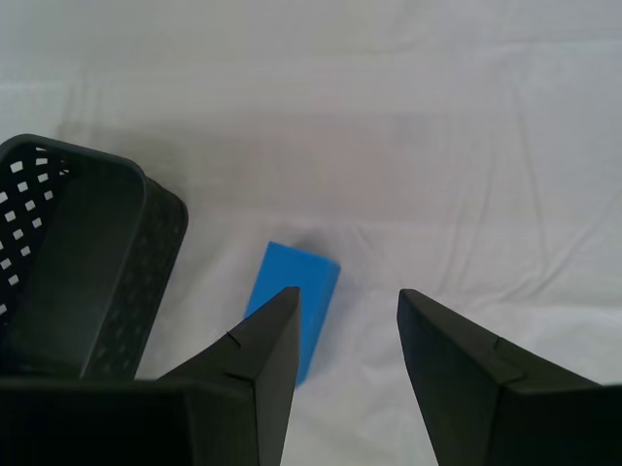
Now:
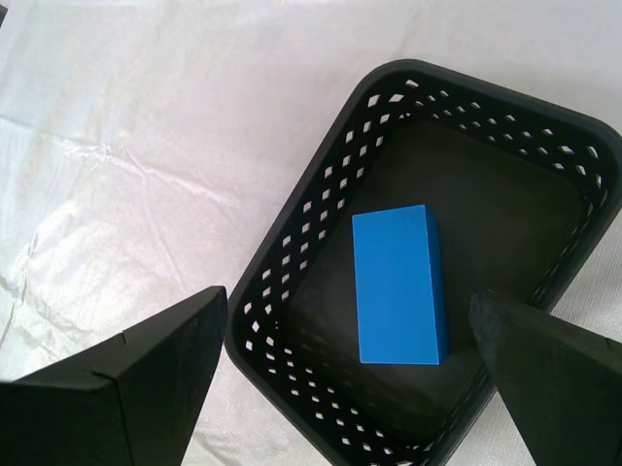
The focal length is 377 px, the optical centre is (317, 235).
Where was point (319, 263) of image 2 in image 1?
[21, 305]
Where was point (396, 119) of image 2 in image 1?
[57, 176]
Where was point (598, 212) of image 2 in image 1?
[155, 215]
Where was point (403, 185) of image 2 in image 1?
[77, 225]
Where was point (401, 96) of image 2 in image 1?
[45, 159]
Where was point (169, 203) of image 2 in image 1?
out of view
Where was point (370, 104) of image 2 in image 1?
[15, 169]
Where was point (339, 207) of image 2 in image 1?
[25, 254]
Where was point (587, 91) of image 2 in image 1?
[179, 135]
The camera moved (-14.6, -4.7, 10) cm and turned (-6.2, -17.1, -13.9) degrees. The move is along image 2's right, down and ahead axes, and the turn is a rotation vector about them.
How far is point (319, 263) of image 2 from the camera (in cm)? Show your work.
Match in image 1: (21, 305)
Lens distortion: small
Without the rotation = (21, 305) rotated by (6.2, 17.1, 13.9) degrees = (170, 207)
Shift in x = 170 - 319 = -149 px
Pixels from centre = 170 - 317 = -147 px
Depth = (focal length * move right - pixels from centre * move ahead) / shift = (377 * (-14.6) - (-147) * 10) / (-149) = (-5504.2 - (-1470)) / (-149) = -4034.2 / (-149) = 27.1 cm
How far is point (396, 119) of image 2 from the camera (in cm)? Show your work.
Match in image 1: (57, 176)
Lens distortion: small
Without the rotation = (57, 176) rotated by (6.2, 17.1, 13.9) degrees = (216, 102)
Shift in x = 216 - 396 = -180 px
Pixels from centre = 216 - 317 = -101 px
Depth = (focal length * move right - pixels from centre * move ahead) / shift = (377 * (-14.6) - (-101) * 10) / (-180) = (-5504.2 - (-1010)) / (-180) = -4494.2 / (-180) = 25.0 cm
